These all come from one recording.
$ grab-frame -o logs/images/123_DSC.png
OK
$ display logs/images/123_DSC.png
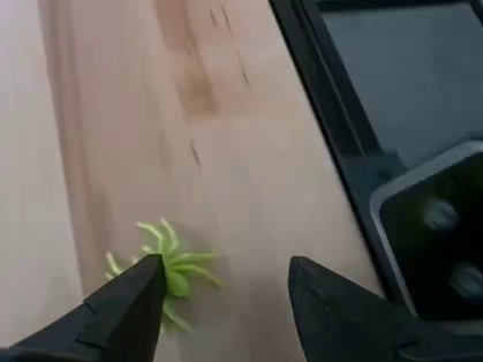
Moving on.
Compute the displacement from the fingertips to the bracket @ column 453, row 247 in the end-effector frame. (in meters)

right 0.059 m, then up 0.012 m, then back 0.007 m

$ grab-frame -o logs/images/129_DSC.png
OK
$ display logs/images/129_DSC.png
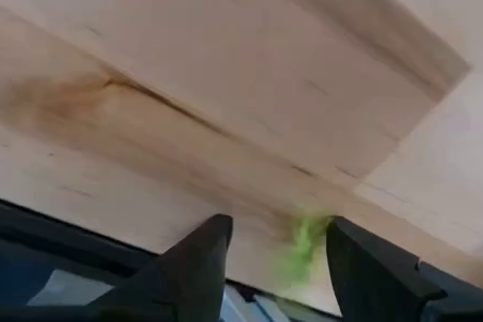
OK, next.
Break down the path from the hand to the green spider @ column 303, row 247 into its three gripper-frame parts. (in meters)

right 0.008 m, then down 0.008 m, then forward 0.002 m

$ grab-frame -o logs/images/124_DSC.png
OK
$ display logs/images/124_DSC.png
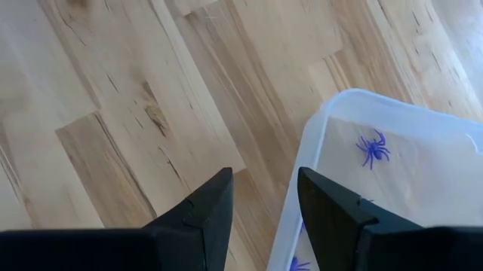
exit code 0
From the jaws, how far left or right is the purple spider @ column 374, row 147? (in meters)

right 0.105 m

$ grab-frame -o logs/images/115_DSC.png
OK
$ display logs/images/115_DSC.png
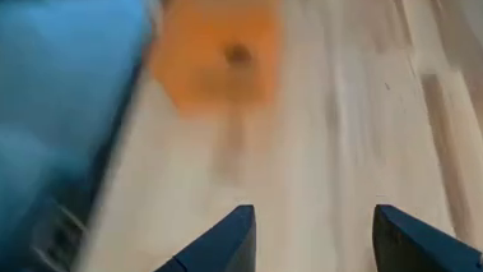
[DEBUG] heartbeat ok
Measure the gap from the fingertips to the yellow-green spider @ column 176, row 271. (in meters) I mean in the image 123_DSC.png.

0.016 m

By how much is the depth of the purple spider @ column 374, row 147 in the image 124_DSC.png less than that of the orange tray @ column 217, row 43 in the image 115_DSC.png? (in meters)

0.291 m

